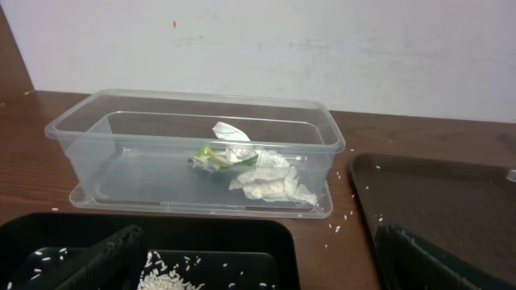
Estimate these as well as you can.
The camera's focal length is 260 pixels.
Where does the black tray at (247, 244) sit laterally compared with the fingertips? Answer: left 1.2 cm
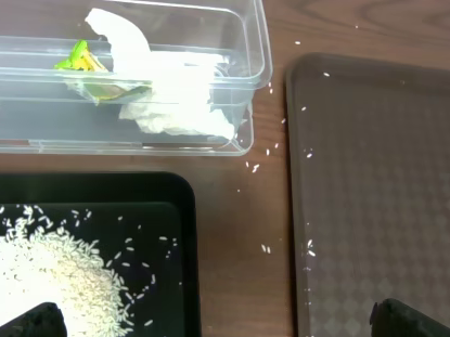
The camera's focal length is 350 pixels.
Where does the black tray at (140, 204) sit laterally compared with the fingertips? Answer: left 6.9 cm
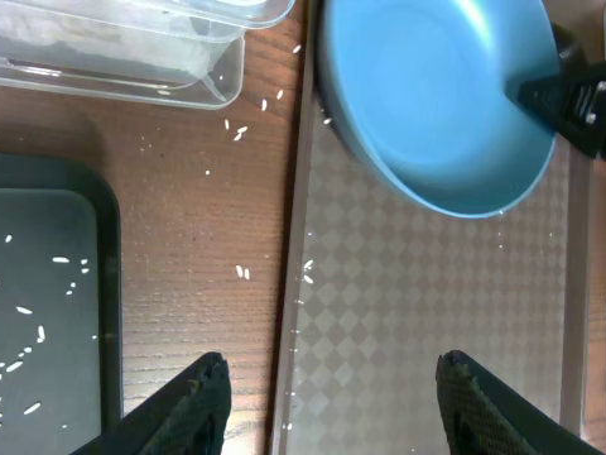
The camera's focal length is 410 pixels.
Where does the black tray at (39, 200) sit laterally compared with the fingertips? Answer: left 14.0 cm
